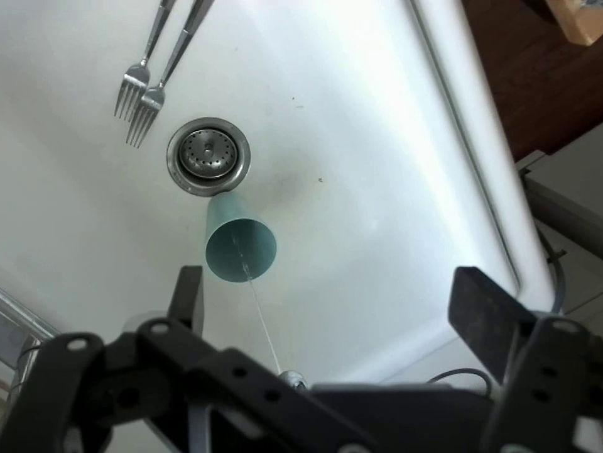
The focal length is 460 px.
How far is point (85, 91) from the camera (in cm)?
55.5
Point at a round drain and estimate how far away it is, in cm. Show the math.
Position in the image: (208, 145)
Edges: (166, 156), (249, 156)
Span in the image = 249 − 166 = 83 px
Actual span ≈ 11.4 cm
Depth = focal length × actual span ÷ span in the image = 460 × 11.4 ÷ 83 = 63.2 cm
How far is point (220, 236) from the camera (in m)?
0.675
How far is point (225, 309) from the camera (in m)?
0.753
